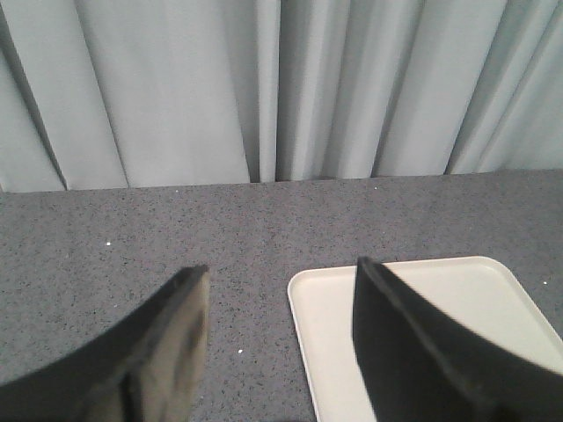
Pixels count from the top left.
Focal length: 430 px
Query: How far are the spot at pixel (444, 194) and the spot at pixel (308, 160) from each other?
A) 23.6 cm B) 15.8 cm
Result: A
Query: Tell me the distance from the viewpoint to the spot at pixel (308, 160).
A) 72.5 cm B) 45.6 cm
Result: A
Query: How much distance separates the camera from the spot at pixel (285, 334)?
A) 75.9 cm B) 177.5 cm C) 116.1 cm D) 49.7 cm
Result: D
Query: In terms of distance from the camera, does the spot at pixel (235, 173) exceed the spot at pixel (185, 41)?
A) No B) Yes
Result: B
